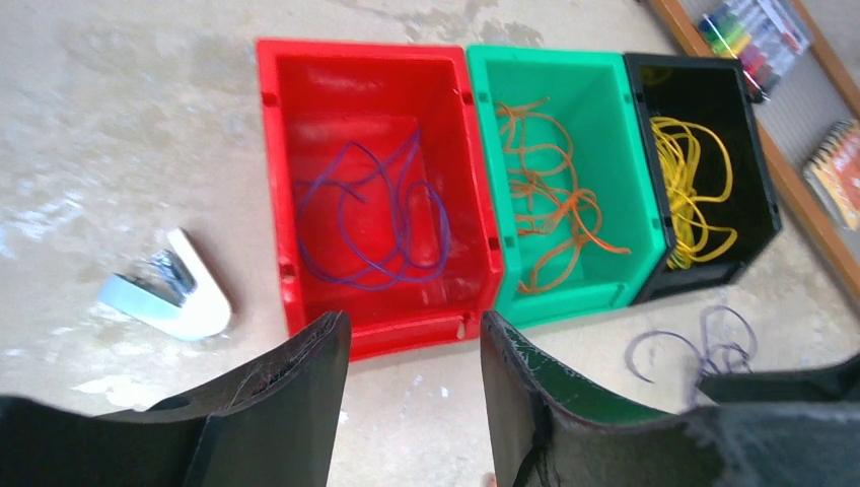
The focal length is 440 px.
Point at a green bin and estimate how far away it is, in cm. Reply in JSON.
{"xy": [520, 75], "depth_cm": 29.3}
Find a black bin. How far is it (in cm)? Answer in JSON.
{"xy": [688, 88], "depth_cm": 35.7}
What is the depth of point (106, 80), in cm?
27.0
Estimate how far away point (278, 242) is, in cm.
21.3
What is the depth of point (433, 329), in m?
0.27
